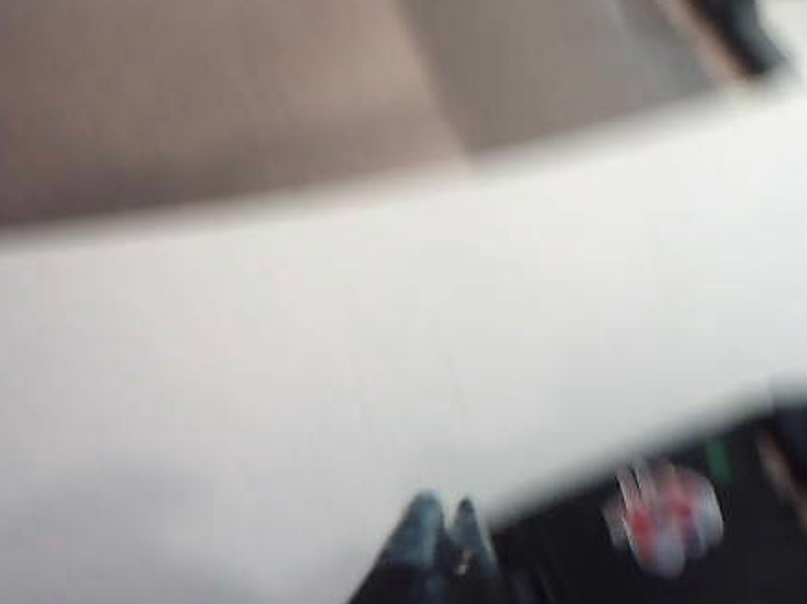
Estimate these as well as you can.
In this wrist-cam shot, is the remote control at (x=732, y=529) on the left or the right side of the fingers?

right

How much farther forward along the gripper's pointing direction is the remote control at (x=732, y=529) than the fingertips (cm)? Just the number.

18.4

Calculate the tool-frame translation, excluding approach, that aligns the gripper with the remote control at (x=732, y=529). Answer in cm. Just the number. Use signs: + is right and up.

9.6, -22.0

